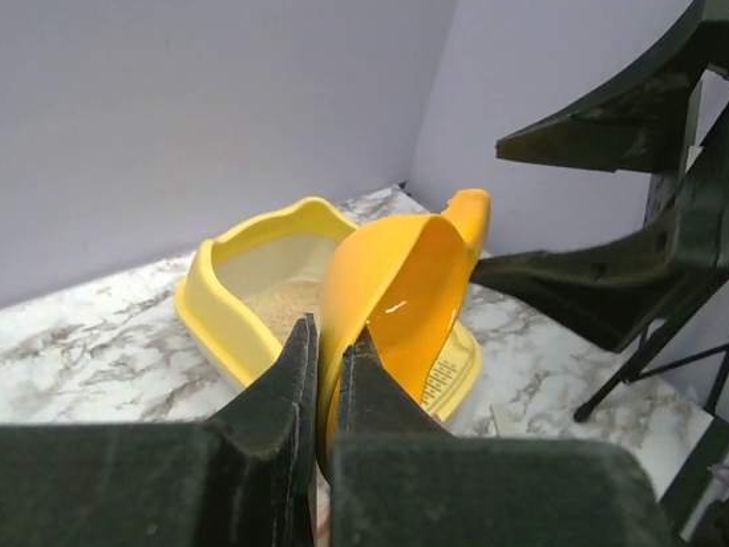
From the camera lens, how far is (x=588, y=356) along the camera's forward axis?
83.4 cm

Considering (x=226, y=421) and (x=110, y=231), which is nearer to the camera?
(x=226, y=421)

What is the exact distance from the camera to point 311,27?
754 millimetres

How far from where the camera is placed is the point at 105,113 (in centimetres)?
63.1

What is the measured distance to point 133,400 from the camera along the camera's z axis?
2.032ft

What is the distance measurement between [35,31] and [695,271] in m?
0.633

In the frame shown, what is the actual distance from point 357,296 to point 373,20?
79.9 centimetres

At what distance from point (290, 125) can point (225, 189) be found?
148mm

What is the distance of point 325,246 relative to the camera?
0.801 metres

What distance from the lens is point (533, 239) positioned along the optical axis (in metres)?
0.972

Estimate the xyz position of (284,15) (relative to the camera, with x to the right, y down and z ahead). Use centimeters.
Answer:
(-11.1, -35.9, 71.4)

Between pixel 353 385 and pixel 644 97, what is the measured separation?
0.654 feet

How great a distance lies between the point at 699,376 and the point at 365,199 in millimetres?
654

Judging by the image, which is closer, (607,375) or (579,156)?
(579,156)

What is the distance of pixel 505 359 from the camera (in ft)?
2.602

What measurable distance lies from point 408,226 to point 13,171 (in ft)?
2.012

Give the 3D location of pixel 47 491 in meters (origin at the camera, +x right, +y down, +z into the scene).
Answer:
(-0.019, 0.013, 0.031)

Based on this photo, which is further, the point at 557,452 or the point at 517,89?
the point at 517,89

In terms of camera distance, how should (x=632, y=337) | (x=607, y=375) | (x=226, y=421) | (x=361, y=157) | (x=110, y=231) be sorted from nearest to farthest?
(x=226, y=421) < (x=632, y=337) < (x=110, y=231) < (x=607, y=375) < (x=361, y=157)

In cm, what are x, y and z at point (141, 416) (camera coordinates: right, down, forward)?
(-26.2, 16.8, 60.7)

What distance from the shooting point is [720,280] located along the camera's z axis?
158 mm

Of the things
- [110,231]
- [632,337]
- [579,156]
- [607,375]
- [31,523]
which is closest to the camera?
[31,523]

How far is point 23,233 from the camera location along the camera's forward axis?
65.1 centimetres
